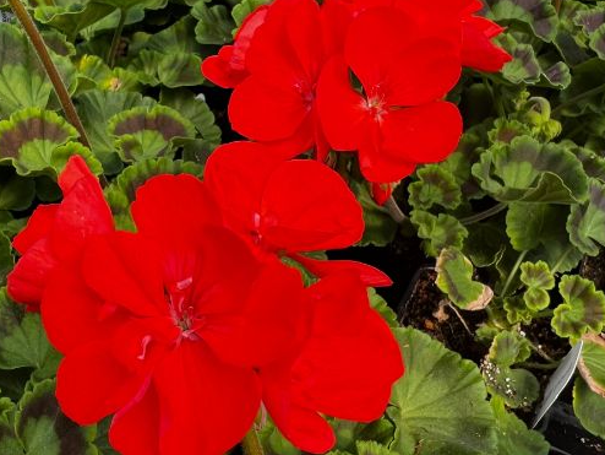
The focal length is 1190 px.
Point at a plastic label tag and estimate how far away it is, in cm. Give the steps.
Pixel: (559, 380)
Opposite edges: (532, 427), (582, 340)
Size in the image = sqrt((582 - 532)**2 + (427 - 340)**2) = 100 px
Actual size ~ 3.6 cm
Distance = focal length * actual size / size in the image = 1190 * 3.6 / 100 = 42.8 cm
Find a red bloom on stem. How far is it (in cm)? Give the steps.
Pixel: (288, 206)
Opposite edges: (210, 157), (388, 280)
Size in the image = sqrt((388 - 210)**2 + (280 - 157)**2) = 216 px
Actual size ~ 5.3 cm
Distance = focal length * actual size / size in the image = 1190 * 5.3 / 216 = 29.2 cm
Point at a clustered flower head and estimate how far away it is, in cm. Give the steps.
Pixel: (210, 308)
Opposite edges: (7, 282), (393, 337)
Size in the image = sqrt((393 - 7)**2 + (337 - 282)**2) = 390 px
Actual size ~ 9.2 cm
Distance = focal length * actual size / size in the image = 1190 * 9.2 / 390 = 28.1 cm
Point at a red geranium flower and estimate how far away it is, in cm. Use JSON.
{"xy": [169, 328], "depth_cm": 27.7}
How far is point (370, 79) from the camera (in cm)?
35.4
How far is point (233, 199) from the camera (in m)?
0.293
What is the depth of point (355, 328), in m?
0.285
